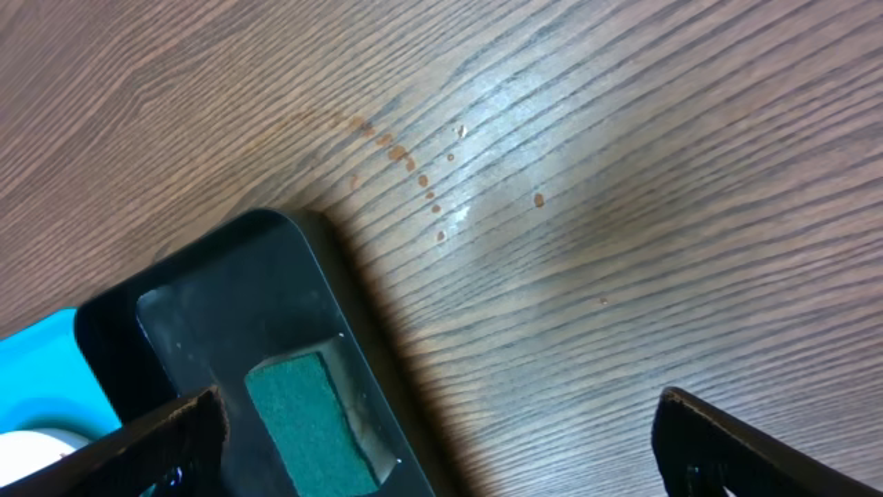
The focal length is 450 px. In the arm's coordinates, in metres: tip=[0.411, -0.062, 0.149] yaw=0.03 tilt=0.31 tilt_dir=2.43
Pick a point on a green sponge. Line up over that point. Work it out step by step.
Green sponge: pixel (290, 385)
Where the gripper would land: (505, 250)
Gap right in the picture ≈ -0.117 m
Gap up in the picture ≈ -0.082 m
Picture right, in the arm's axes = (cos(yaw), sin(yaw)) = (cos(0.03), sin(0.03)) = (1.000, 0.030)
Picture up, in the arm's axes = (-sin(yaw), cos(yaw)) = (-0.030, 1.000)
Move = gap right · picture right + gap up · picture up = -0.117 · (1.000, 0.030) + (-0.082) · (-0.030, 1.000) = (-0.115, -0.086) m
Goal = tip + move = (0.411, -0.062) + (-0.115, -0.086) = (0.296, -0.148) m
Distance to move = √((-0.115)² + (-0.086)²) = 0.144 m
Already lined up (within 0.02 m)? 0.144 ≥ 0.02, so no
